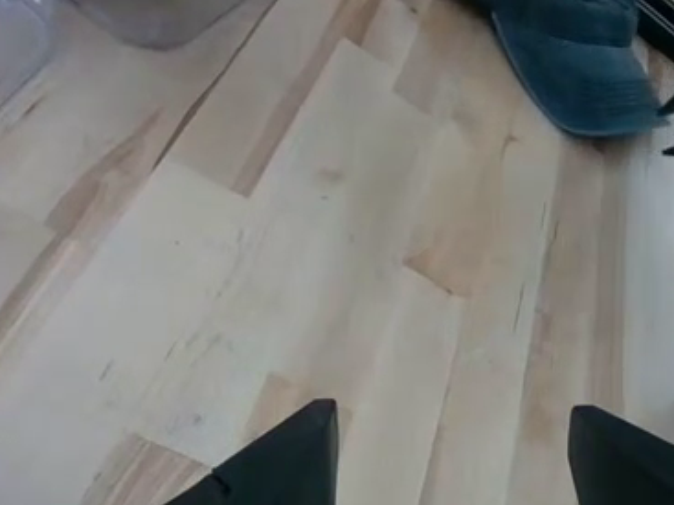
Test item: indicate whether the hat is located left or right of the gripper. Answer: right
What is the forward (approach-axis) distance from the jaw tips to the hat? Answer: 40.4 cm
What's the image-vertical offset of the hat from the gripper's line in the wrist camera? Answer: 11.6 cm up
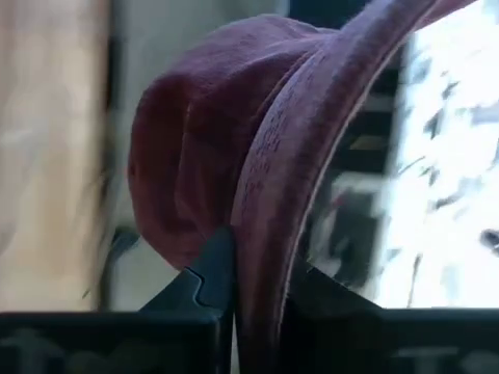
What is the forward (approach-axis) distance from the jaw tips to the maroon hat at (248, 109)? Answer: 3.1 cm
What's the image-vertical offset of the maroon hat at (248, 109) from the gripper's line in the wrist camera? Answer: 3.9 cm up
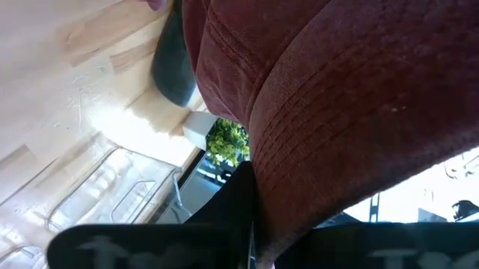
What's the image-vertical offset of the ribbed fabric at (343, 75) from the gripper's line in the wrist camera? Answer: 4.7 cm up
